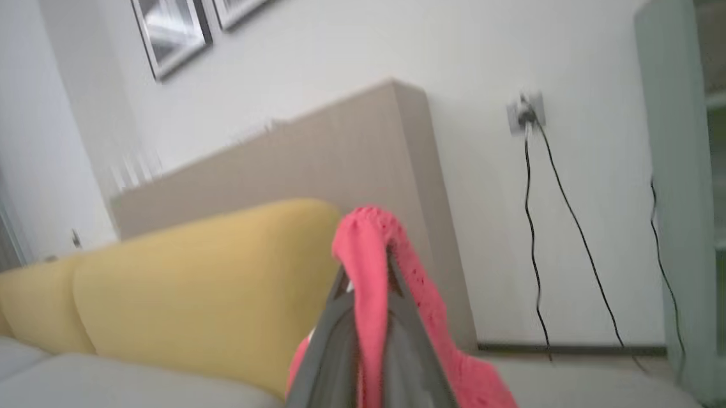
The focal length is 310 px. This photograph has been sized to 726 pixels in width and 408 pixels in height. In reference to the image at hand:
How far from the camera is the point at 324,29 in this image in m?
1.112

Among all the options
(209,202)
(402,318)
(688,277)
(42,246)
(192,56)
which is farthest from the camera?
(42,246)

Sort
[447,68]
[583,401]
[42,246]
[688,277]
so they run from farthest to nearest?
[42,246] → [447,68] → [688,277] → [583,401]

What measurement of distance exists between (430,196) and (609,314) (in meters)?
0.634

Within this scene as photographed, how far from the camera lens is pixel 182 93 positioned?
4.907 feet

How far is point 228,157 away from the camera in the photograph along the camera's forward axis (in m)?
1.025

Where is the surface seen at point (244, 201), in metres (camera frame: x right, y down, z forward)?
(-0.390, -0.008, 1.033)

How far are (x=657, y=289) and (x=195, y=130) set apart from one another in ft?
6.023

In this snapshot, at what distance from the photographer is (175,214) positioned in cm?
123.7

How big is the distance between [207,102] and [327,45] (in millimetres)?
659

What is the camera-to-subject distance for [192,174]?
1.134 meters

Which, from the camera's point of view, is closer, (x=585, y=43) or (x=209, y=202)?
(x=585, y=43)

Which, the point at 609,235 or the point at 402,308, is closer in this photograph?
the point at 402,308

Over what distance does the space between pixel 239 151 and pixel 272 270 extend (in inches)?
21.05

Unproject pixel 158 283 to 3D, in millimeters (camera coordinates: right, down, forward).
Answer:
(-533, 208, 795)

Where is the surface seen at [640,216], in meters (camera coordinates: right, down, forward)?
(0.730, 0.031, 0.791)

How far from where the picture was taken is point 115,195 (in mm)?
1494

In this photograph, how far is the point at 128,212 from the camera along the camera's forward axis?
4.616 feet

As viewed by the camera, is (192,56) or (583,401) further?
(192,56)

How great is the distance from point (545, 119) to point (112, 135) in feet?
6.239

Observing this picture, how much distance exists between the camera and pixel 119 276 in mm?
911

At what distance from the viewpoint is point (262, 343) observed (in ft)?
2.074

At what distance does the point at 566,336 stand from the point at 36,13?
262.8 cm
